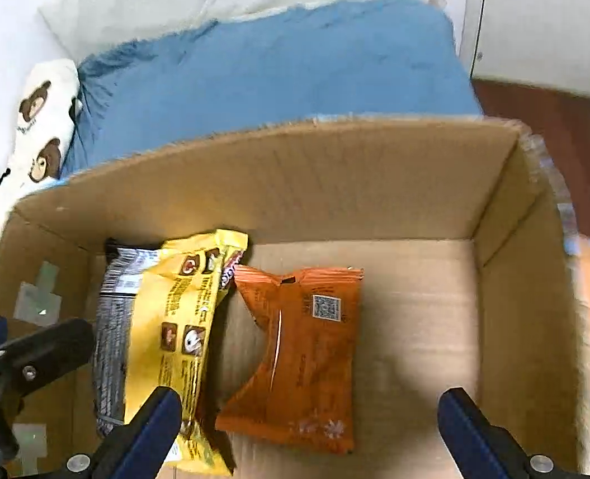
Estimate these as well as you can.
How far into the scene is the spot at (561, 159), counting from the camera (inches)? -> 44.6 inches
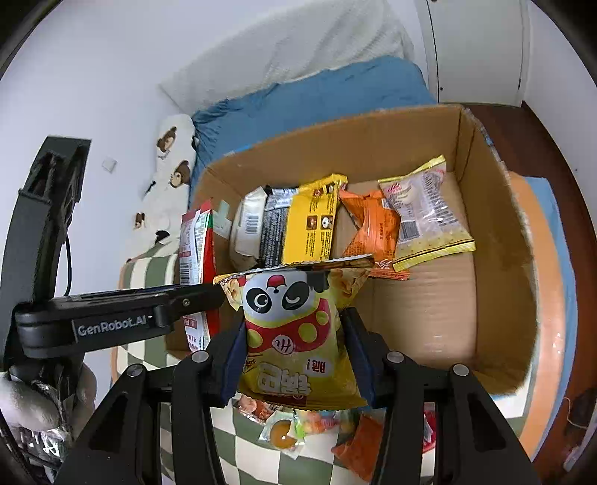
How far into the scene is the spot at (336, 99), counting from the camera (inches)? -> 34.8 inches
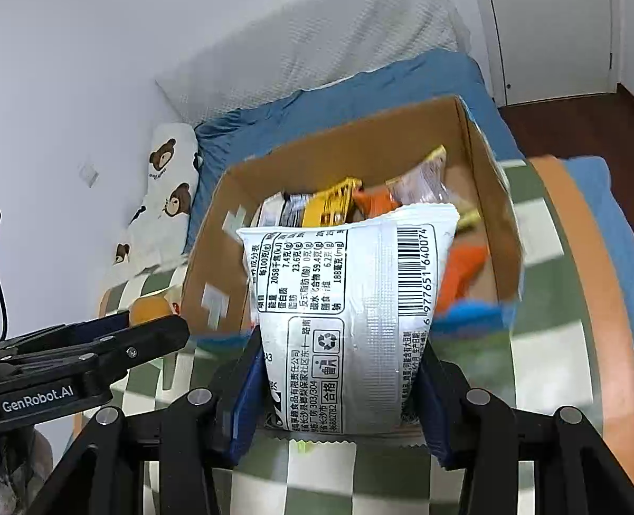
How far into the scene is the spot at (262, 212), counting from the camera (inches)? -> 17.4 inches
